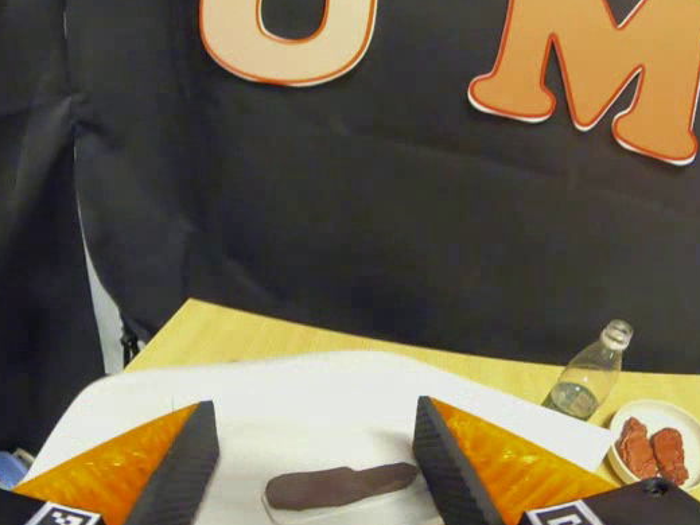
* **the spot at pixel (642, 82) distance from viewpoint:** 16.8in
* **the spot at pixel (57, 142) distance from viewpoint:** 24.1in
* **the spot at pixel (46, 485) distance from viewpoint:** 3.2in
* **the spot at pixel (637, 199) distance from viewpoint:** 20.0in
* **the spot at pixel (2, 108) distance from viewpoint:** 18.1in
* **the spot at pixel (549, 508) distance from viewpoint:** 3.1in
